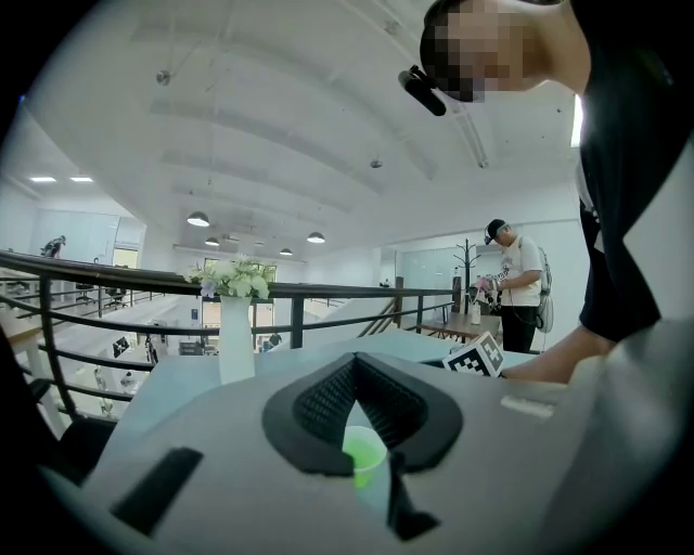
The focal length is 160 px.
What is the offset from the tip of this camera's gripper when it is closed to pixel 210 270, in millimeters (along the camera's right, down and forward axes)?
(-308, -63, 172)

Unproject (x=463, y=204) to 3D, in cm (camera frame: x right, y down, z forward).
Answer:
(221.9, -142.0, 278.2)

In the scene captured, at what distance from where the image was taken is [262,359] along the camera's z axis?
50.3 cm

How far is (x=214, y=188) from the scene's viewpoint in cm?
347.9

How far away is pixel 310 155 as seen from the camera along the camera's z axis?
2848 mm

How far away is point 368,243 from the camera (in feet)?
15.581

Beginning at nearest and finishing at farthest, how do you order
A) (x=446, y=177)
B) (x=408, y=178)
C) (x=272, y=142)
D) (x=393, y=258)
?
(x=272, y=142), (x=446, y=177), (x=408, y=178), (x=393, y=258)

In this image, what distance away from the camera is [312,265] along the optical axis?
21.356ft

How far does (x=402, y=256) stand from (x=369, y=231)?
1.714 meters

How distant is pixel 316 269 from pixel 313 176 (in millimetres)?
3520

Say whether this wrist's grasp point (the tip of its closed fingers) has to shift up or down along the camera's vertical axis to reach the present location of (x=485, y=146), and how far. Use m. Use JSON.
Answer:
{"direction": "up", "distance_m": 2.248}

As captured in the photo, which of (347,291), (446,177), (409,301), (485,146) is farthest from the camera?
(409,301)

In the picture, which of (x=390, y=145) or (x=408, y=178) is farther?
(x=408, y=178)

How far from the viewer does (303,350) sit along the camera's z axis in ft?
2.092

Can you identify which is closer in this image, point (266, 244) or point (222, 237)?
point (222, 237)

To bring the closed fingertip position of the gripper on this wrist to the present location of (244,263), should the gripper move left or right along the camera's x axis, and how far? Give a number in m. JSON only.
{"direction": "left", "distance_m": 0.246}

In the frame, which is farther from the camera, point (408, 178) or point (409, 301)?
point (409, 301)

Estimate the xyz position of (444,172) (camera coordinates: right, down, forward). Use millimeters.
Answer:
(2056, -2313, 3078)

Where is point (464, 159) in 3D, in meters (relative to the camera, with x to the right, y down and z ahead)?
(2.250, -2.327, 2.519)

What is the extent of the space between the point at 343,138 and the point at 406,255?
412.0cm

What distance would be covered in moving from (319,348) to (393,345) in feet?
1.227

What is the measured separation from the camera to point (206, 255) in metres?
4.817

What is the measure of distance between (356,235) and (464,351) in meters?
5.108

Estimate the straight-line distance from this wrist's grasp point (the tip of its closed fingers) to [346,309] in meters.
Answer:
2.862

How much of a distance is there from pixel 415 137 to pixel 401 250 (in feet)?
11.682

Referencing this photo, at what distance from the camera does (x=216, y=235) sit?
487.5 centimetres

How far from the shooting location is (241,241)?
531.2cm
